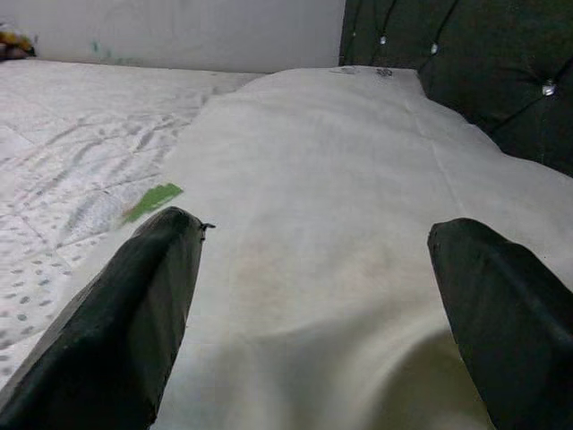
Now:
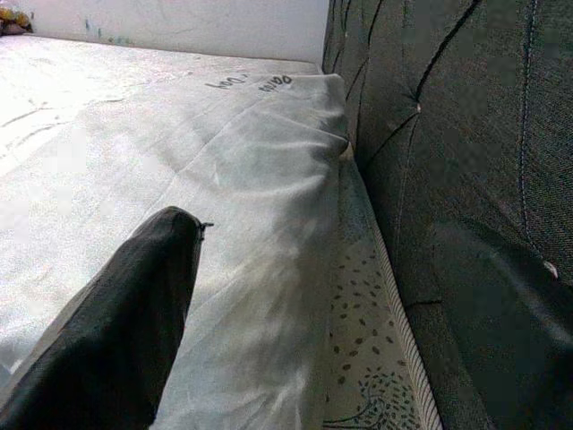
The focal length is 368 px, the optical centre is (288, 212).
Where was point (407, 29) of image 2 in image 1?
[525, 11]
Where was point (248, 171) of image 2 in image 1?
[474, 146]
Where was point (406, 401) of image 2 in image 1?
out of view
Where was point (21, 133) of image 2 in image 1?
[74, 150]
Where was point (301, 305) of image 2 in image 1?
out of view
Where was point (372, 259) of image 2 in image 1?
hidden
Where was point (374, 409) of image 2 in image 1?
out of view
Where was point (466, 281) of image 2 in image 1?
on the gripper
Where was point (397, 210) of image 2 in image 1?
hidden
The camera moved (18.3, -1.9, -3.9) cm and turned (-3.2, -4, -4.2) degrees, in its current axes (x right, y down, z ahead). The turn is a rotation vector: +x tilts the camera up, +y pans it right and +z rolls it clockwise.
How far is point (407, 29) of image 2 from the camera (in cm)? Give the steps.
Same point in image 1: (525, 11)
Lens distortion: small
Corrected for the turn = (525, 11) rotated by (3.2, 4, 4.2) degrees = (588, -7)
Disparity in x = 588 - 407 = 181 px
Pixels from centre = 588 - 288 = 300 px
Depth = (focal length * move right - pixels from centre * move ahead) / disparity = (368 * 18.3 - 300 * (-3.9)) / 181 = (6734.4 - (-1170)) / 181 = 7904.4 / 181 = 43.7 cm
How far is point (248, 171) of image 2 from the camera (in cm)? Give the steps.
Same point in image 1: (474, 146)
Lens distortion: small
Corrected for the turn = (474, 146) rotated by (3.2, 4, 4.2) degrees = (515, 137)
Disparity in x = 515 - 248 = 267 px
Pixels from centre = 515 - 288 = 227 px
Depth = (focal length * move right - pixels from centre * move ahead) / disparity = (368 * 18.3 - 227 * (-3.9)) / 267 = (6734.4 - (-885.3)) / 267 = 7619.7 / 267 = 28.5 cm
